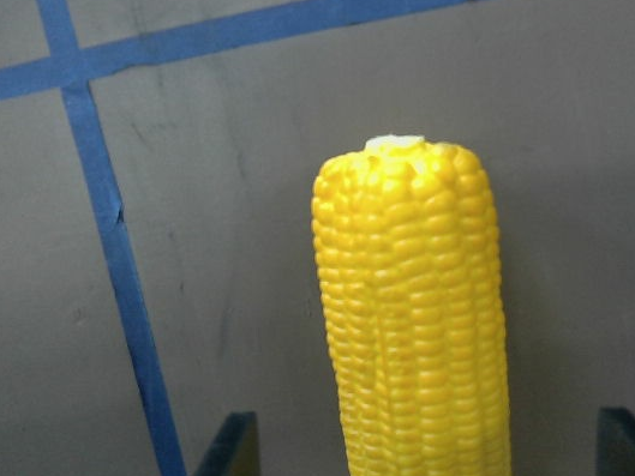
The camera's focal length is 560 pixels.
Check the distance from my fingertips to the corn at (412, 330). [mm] 37 mm.
